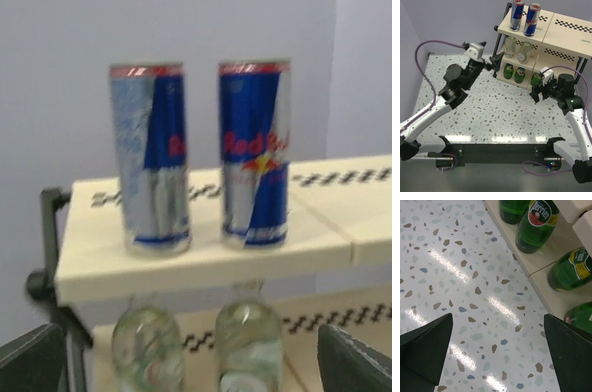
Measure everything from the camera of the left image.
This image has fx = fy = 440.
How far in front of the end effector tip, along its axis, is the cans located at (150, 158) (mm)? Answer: 170mm
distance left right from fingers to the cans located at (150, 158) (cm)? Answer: left: 3.3cm
